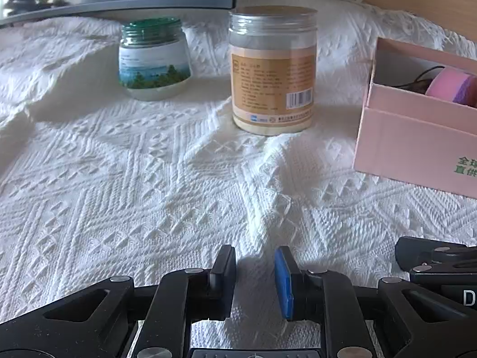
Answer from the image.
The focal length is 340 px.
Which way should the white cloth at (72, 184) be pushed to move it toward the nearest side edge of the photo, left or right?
Left

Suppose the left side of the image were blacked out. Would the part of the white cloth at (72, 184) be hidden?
Yes

